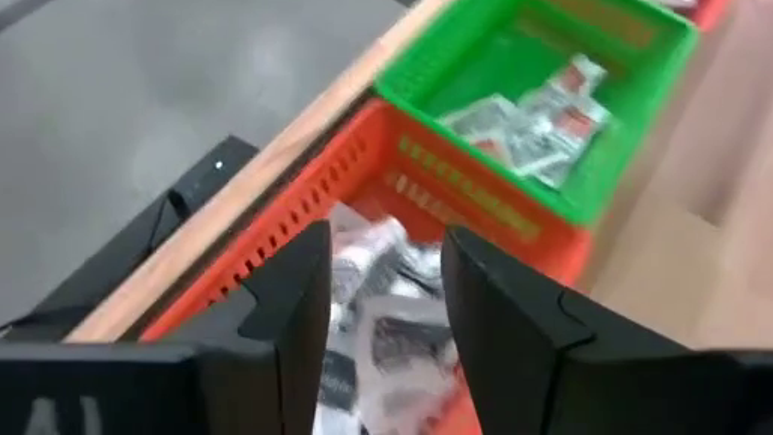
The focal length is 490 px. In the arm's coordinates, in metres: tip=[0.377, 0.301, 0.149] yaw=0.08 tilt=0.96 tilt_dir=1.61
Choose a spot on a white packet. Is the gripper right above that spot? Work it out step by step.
White packet: pixel (406, 346)
Spot straight below the gripper: (369, 353)
Error right in the image ≈ 0.014 m
Error up in the image ≈ 0.004 m
Image right, in the arm's axes = (cos(yaw), sin(yaw)) = (cos(0.08), sin(0.08)) = (0.997, 0.080)
Image up, in the arm's axes = (-sin(yaw), cos(yaw)) = (-0.080, 0.997)
Move = error right × image right + error up × image up = 0.014 × (0.997, 0.080) + 0.004 × (-0.080, 0.997) = (0.014, 0.005) m
New position = tip + move = (0.377, 0.301) + (0.014, 0.005) = (0.391, 0.306) m
Distance to move = √(0.014² + 0.005²) = 0.015 m
Lined up (within 0.02 m)? 0.015 < 0.02, so yes
